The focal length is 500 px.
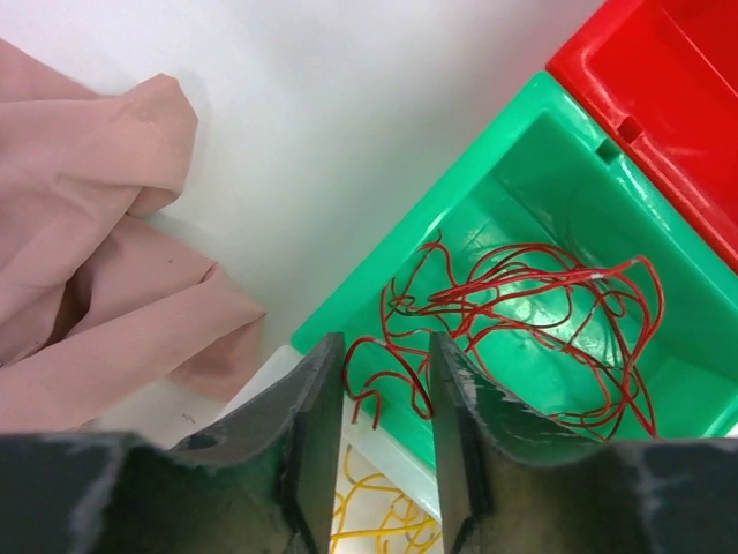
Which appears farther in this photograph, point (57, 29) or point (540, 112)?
point (57, 29)

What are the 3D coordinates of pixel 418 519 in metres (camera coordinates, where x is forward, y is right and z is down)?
(0.236, 0.024, 0.116)

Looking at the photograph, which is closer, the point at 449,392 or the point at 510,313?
the point at 449,392

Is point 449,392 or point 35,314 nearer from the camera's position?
point 449,392

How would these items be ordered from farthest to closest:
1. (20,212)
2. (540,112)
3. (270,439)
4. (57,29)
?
1. (57,29)
2. (20,212)
3. (540,112)
4. (270,439)

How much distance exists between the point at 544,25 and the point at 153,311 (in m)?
0.22

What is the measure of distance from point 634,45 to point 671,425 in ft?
0.59

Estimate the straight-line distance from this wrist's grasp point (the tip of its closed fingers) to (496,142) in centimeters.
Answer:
7.1

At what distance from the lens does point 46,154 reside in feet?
0.57

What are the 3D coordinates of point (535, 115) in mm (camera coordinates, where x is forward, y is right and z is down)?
(157, 54, -52)

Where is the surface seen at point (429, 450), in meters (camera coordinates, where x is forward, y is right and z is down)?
(0.159, 0.020, 0.056)

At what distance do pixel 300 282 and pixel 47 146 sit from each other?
0.11 meters

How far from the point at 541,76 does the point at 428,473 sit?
13.2 centimetres

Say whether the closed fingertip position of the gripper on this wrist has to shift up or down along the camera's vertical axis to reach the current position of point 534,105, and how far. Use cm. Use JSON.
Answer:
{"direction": "up", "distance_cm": 7.4}

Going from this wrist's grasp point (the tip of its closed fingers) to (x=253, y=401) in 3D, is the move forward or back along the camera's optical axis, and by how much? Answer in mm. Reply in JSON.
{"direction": "back", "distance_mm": 55}

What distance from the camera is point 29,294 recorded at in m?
0.18

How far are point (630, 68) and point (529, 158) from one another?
0.334 ft

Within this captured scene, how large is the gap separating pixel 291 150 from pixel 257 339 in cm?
8.6

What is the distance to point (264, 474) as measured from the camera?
0.05 meters

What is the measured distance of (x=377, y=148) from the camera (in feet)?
0.76

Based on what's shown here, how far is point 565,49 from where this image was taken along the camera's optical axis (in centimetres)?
15.6

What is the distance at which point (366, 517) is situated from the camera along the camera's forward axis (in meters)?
0.23

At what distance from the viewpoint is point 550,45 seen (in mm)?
236

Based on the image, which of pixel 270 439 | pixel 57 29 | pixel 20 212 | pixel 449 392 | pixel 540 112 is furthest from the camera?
pixel 57 29

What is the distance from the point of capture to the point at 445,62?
23.2 cm

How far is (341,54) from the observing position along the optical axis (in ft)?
0.75

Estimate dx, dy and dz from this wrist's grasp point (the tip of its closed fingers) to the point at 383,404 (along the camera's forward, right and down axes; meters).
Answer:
(0.007, -0.001, 0.021)
